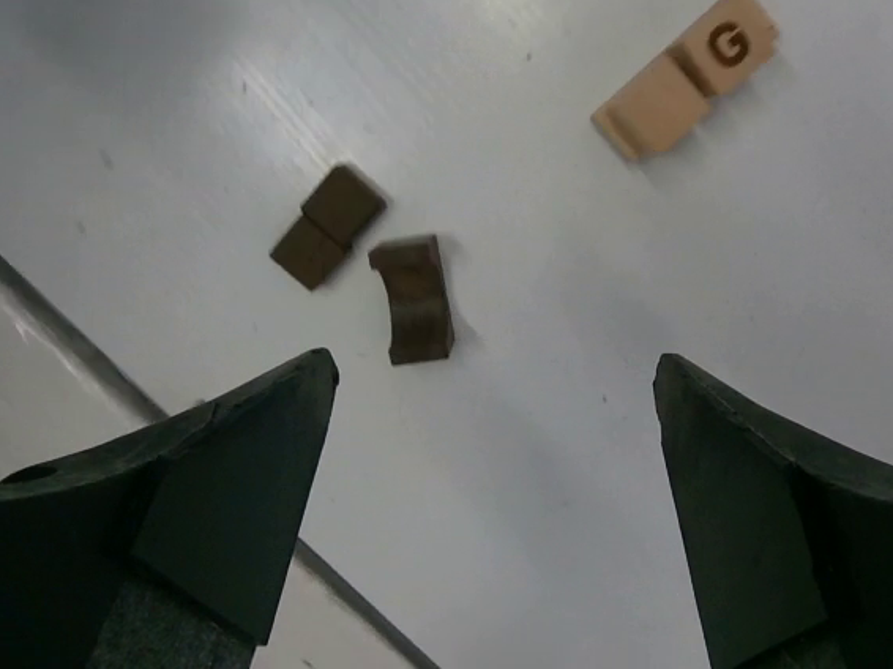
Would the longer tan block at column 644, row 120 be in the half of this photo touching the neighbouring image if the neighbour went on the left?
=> No.
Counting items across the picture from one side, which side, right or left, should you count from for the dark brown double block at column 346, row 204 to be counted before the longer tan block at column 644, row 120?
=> Left.
